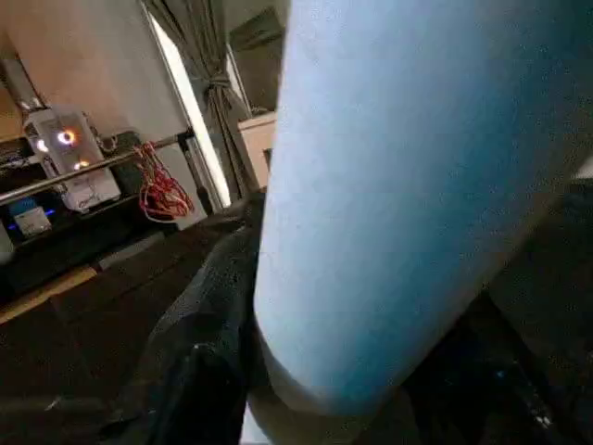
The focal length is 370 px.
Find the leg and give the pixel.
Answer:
(407, 184)

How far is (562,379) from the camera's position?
0.251 meters

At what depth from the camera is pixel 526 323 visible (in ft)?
1.022
